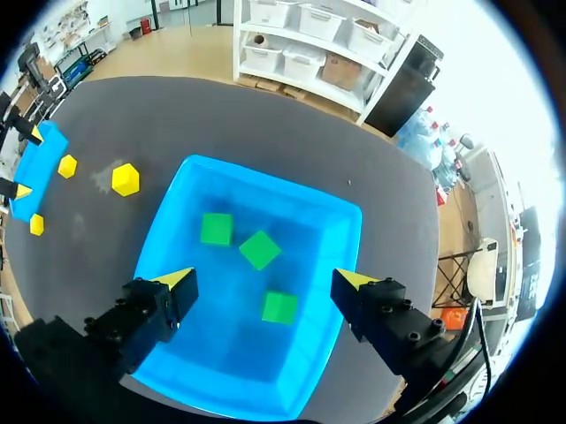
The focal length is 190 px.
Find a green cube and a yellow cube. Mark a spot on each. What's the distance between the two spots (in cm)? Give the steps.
Green cube: at (260, 249), depth ≈ 16.8 cm
Yellow cube: at (125, 176), depth ≈ 18.3 cm
Difference in the image plane ≈ 19.4 cm
Depth difference = 18.3 − 16.8 = 1.5 cm
Distance = √(difference in the image plane² + depth difference²) = √(19.4² + 1.5²) = 19.5 cm
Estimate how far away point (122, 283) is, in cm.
16.6
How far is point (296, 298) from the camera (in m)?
0.157
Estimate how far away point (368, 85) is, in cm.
117.1
